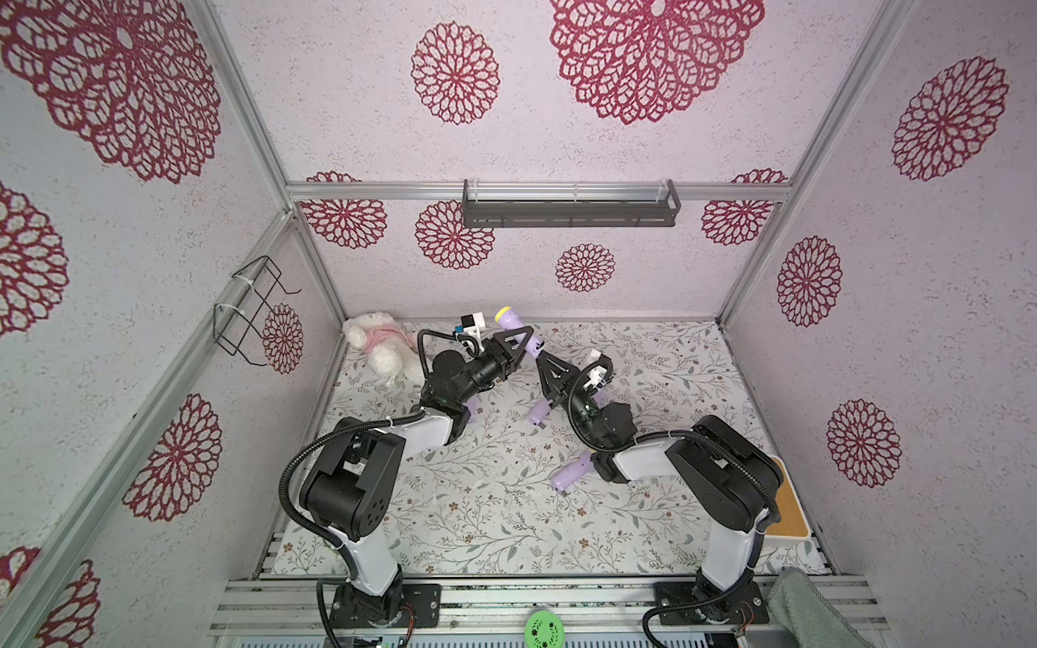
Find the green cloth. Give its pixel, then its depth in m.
(813, 622), 0.713 m
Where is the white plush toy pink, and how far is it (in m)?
(394, 350), 0.933 m
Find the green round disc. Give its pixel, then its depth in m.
(544, 628), 0.692 m
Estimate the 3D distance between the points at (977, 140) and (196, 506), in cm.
137.4
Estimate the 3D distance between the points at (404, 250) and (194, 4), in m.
0.561
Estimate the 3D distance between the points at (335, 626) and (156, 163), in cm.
82.8
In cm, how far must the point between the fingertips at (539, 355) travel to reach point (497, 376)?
9.9
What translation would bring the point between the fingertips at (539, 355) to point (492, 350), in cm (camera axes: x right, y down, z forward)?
-9.1, -0.7, -5.7
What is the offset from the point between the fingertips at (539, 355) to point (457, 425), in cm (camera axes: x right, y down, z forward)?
-15.2, 12.7, -9.2
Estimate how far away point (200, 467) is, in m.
0.717
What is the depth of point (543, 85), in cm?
79.1
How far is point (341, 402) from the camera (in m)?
1.054
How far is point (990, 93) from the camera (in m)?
0.572
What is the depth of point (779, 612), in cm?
73.4
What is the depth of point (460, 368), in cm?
68.2
